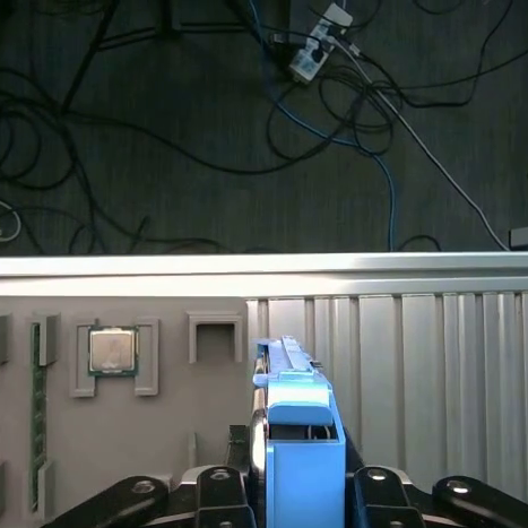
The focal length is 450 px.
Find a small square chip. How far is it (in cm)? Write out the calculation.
Position in the image: (113, 345)
Edges: (89, 351), (137, 351)
Size in pixels = 137 - 89 = 48 px
Real size ≈ 3.5 cm
Distance from the camera = focal length * real size / size in pixels = 450 * 3.5 / 48 = 32.8 cm
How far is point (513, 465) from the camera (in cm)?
39.7
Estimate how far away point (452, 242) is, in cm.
123.7
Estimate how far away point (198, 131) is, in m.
1.153
